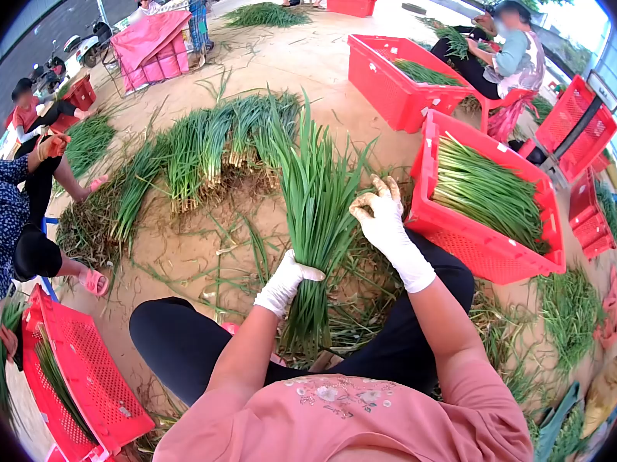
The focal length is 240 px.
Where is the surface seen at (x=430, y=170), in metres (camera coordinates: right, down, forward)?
(0.314, -0.155, 0.538)

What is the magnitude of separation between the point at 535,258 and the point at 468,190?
0.31 m

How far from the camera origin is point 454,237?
1.940 feet

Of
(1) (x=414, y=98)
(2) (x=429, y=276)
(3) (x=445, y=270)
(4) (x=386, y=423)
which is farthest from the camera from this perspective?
(1) (x=414, y=98)

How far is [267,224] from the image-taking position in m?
0.81

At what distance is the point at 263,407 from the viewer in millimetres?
212

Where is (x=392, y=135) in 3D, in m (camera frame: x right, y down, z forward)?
(0.402, -0.462, 1.025)

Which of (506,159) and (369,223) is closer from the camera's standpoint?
(369,223)

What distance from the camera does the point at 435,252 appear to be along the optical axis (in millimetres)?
463

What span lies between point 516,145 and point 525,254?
42.08 inches

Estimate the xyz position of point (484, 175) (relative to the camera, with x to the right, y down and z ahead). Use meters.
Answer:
(0.560, -0.176, 0.588)

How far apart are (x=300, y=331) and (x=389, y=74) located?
1.02 meters

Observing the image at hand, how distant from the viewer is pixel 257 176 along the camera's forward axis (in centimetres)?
86.9

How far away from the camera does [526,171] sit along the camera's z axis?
2.131ft

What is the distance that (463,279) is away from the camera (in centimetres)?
41.1

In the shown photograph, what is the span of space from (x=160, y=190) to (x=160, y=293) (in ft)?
1.35

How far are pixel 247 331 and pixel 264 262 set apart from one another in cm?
38.5

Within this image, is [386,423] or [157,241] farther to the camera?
[157,241]

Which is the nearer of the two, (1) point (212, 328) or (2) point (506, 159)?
(1) point (212, 328)

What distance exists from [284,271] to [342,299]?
1.098 feet

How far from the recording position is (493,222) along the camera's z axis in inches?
21.71

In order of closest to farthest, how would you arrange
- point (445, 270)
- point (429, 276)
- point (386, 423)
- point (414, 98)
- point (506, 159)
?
point (386, 423), point (429, 276), point (445, 270), point (506, 159), point (414, 98)

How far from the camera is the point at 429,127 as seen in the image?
61.0 centimetres
